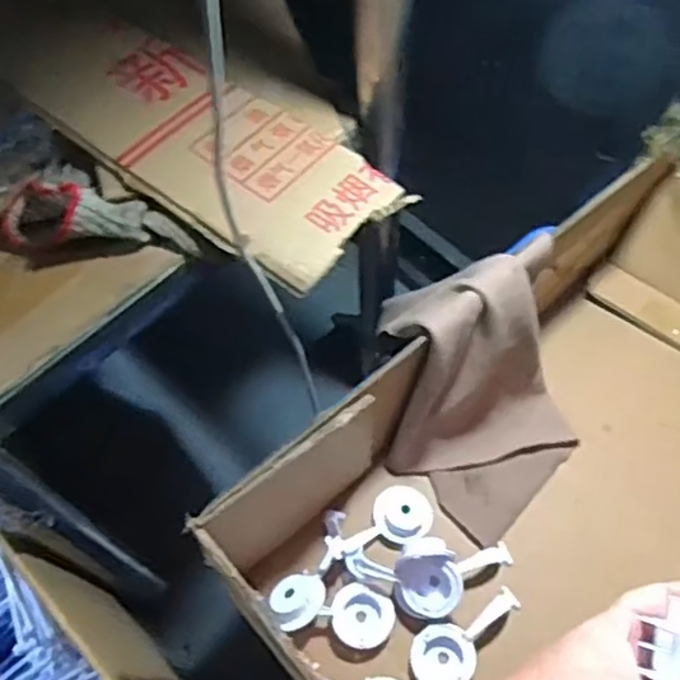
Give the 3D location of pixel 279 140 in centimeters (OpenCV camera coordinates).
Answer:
(-4.0, -13.4, 49.7)

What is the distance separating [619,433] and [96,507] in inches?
23.74

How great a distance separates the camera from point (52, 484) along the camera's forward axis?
32.64 inches

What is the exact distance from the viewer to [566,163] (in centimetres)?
62.9

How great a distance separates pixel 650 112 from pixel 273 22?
0.297m

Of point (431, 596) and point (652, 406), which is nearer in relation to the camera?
point (431, 596)

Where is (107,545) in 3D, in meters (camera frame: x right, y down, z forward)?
(-0.219, 0.194, 0.722)

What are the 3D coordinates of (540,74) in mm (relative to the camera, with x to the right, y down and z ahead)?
(163, -215, 586)

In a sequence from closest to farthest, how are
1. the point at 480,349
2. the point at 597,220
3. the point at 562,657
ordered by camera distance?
the point at 562,657 < the point at 480,349 < the point at 597,220

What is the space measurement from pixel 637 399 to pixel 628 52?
268mm

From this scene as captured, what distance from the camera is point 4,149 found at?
0.476 meters

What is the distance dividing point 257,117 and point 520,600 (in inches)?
14.79

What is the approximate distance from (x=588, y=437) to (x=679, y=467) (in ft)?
0.233

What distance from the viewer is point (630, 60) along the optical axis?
54.2 cm

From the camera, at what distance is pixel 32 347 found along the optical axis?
1.444ft

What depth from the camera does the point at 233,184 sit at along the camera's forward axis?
47.0cm

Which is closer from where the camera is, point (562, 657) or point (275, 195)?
point (562, 657)

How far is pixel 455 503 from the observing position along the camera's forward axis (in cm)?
53.8

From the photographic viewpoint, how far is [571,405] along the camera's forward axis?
1.900ft

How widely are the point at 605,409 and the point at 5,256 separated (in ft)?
1.466

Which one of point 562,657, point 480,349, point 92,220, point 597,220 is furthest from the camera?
point 597,220

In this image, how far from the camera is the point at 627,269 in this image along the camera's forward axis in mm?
605

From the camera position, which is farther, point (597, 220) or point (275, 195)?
point (597, 220)
